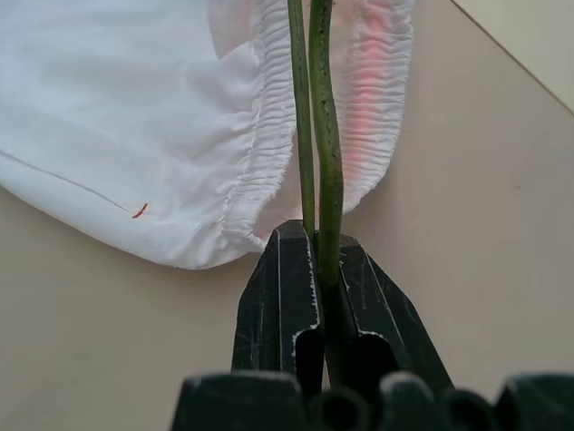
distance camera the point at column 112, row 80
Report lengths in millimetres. The depth is 207 mm.
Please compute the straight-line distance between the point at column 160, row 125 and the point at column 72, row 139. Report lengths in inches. Around 1.8 in, point to point.
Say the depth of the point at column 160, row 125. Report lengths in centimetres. I'd say 19.1 cm.
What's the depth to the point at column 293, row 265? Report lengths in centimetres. About 6.8 cm from the camera.
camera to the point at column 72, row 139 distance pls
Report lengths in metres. It's 0.189 m away.
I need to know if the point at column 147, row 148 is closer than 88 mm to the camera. no
